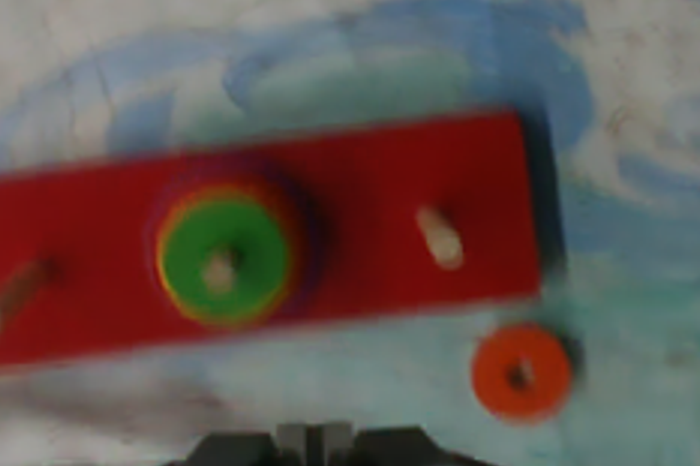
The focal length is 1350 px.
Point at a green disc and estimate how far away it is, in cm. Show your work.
Location: (226, 257)
Edge pixels: (157, 258), (295, 258)
Size in pixels = 295 - 157 = 138 px
Physical size ≈ 3.8 cm
Distance from the camera = focal length * physical size / size in pixels = 1350 * 3.8 / 138 = 37.2 cm
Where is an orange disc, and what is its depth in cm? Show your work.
Location: (521, 362)
Edge pixels: (473, 374), (572, 374)
Size in pixels = 572 - 473 = 99 px
Physical size ≈ 3.0 cm
Distance from the camera = focal length * physical size / size in pixels = 1350 * 3.0 / 99 = 40.9 cm
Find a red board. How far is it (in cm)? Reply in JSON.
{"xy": [67, 217], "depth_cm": 40.3}
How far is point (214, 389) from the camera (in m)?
0.414
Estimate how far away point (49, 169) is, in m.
0.405
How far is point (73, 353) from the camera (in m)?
0.405
